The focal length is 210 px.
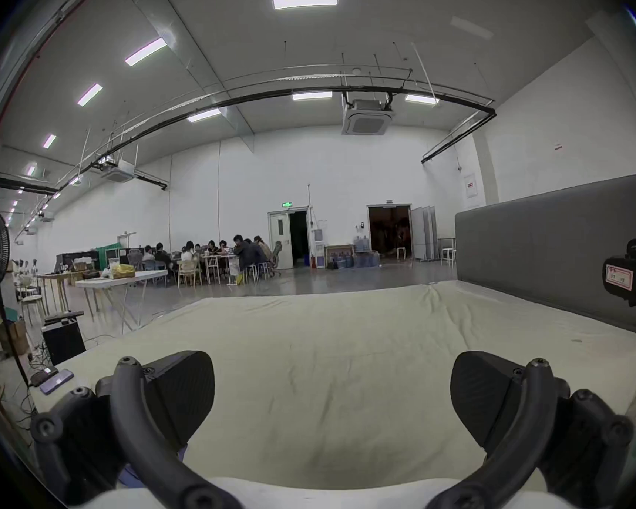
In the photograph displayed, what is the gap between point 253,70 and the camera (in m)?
3.739

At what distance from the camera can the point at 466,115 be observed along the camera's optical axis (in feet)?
17.707

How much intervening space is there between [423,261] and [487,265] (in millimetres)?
6086

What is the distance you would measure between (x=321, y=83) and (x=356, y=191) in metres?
3.799

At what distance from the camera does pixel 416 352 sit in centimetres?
55.8

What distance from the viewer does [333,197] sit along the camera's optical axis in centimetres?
717.5

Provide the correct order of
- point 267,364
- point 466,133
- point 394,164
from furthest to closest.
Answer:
point 394,164, point 466,133, point 267,364

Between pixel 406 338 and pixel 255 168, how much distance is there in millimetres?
7781

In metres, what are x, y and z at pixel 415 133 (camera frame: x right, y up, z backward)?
(3.868, 4.854, -6.939)

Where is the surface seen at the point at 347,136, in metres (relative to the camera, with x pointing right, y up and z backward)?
(1.062, 4.412, -7.016)

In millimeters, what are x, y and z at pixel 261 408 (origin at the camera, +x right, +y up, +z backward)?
(-132, -347, -386)

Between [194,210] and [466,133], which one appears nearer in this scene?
[466,133]

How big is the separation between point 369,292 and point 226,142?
8377mm

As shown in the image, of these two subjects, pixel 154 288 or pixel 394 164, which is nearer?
pixel 154 288

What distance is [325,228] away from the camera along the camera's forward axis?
7231 mm

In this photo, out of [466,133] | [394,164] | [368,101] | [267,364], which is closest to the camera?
[267,364]

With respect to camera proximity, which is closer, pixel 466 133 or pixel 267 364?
pixel 267 364

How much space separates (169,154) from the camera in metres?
7.021

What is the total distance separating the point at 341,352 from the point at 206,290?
15.149ft

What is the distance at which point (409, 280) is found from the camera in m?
4.083

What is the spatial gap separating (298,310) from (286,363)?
0.535m

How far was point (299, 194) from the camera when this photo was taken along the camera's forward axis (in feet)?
23.567

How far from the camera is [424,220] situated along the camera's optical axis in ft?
20.385
